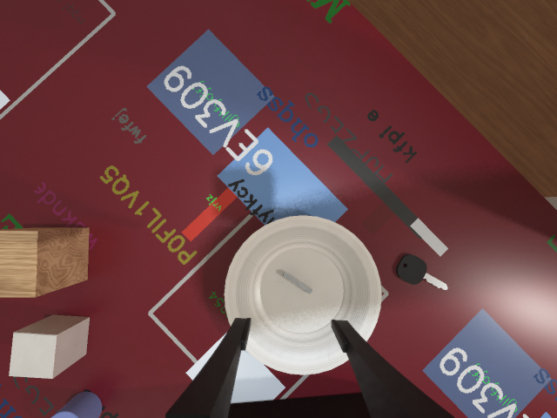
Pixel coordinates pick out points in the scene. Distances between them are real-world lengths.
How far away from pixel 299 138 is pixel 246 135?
0.052 metres

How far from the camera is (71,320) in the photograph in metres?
0.213

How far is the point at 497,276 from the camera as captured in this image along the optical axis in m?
0.230

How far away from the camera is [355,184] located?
0.231 meters

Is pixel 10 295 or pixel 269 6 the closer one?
pixel 10 295

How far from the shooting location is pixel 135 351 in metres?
0.223

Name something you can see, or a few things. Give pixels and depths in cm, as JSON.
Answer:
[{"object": "plate", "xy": [291, 310], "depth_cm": 22.2}, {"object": "block", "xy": [49, 347], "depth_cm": 18.8}, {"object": "cube", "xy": [42, 259], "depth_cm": 18.0}, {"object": "key", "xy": [416, 272], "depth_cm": 22.6}]

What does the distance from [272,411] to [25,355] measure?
0.684ft

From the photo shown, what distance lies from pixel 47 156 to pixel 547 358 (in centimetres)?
52.4

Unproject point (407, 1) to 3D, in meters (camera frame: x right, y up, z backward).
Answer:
(0.253, 0.406, -0.459)

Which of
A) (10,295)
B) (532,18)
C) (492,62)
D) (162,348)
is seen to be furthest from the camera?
(492,62)

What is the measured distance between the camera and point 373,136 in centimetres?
23.3

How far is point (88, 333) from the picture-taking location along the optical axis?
0.731 feet

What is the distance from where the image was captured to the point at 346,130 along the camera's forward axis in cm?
23.2

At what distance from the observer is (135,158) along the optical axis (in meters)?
0.229

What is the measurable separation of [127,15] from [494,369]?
1.642 feet

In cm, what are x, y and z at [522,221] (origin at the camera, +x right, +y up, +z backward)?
(24.2, -1.2, -23.2)

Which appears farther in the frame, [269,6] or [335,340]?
[269,6]
